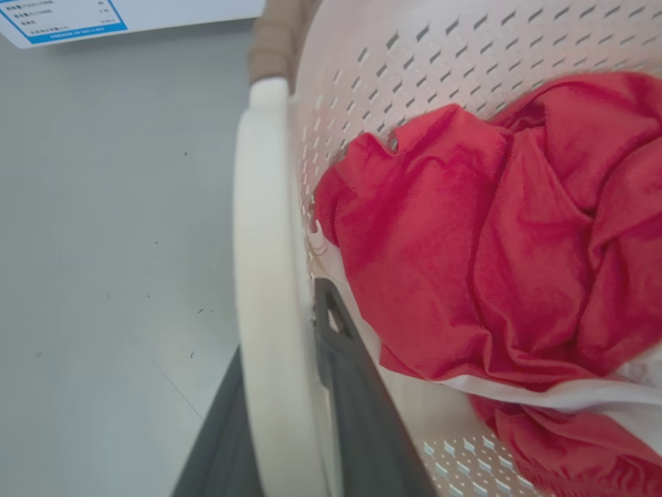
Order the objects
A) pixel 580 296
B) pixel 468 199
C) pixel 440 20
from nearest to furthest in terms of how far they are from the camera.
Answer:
pixel 440 20 < pixel 580 296 < pixel 468 199

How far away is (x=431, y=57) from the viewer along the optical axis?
0.527 ft

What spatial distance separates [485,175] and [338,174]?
0.084 metres

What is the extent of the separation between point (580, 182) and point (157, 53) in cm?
26.7

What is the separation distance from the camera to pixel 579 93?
0.618 feet

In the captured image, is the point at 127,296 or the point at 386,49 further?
the point at 127,296

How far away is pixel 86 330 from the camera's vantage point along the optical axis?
0.666 ft

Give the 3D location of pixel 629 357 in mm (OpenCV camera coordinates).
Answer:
(136, 50, 157)

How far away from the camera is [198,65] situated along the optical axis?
0.749ft

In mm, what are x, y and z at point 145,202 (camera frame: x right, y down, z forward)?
(-122, -30, 215)

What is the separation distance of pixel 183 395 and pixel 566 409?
0.210 m

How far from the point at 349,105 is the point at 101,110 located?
0.566ft

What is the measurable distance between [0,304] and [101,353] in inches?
2.89

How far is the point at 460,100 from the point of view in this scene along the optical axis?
0.635 ft

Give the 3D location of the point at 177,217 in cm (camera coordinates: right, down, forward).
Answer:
(-10.1, -2.0, 21.8)

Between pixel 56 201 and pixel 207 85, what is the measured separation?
0.126 metres

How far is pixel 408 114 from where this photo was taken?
191 mm

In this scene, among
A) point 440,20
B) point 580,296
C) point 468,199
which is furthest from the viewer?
point 468,199

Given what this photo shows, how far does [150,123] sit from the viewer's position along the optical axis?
0.723 feet

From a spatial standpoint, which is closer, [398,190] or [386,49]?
[386,49]

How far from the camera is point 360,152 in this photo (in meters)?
0.201

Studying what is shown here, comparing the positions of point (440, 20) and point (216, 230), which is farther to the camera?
point (216, 230)

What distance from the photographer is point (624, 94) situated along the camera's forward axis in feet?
0.592
